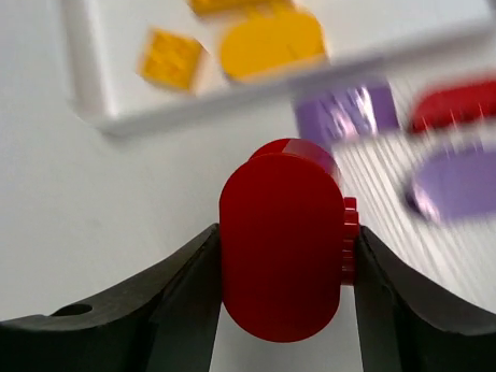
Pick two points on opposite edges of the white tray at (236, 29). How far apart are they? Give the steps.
True size ≈ 25.6 cm
Edges: (66, 29), (494, 29)
Apparent size = 494 − 66 = 428 px
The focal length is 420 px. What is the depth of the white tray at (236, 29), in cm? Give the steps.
Distance = focal length × true size ÷ apparent size = 420 × 25.6 ÷ 428 = 25.1 cm
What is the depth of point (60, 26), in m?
0.252
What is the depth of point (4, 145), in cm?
29.3
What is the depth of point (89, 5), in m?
0.290
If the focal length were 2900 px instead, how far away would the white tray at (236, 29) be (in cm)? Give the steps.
Distance = focal length × true size ÷ apparent size = 2900 × 25.6 ÷ 428 = 173.5 cm
